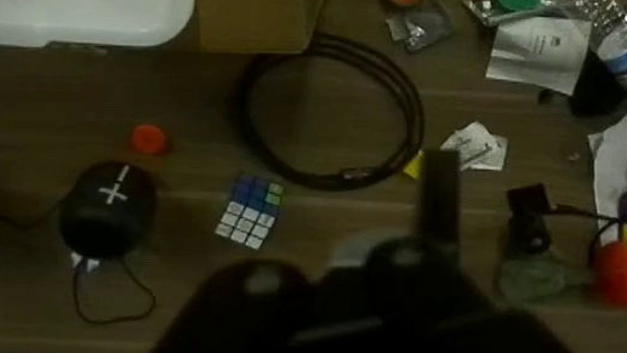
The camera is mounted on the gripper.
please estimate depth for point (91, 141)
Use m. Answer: In this image, the depth of point (91, 141) is roughly 1.107 metres.
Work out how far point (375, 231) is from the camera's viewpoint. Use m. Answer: In camera coordinates, point (375, 231) has a depth of 1.121 metres.
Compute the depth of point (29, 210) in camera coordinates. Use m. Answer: In this image, the depth of point (29, 210) is roughly 1.185 metres.
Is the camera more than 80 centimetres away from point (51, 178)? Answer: yes
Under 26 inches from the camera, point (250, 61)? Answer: no
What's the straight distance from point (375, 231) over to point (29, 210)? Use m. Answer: The direct distance between point (375, 231) and point (29, 210) works out to 0.426 metres.
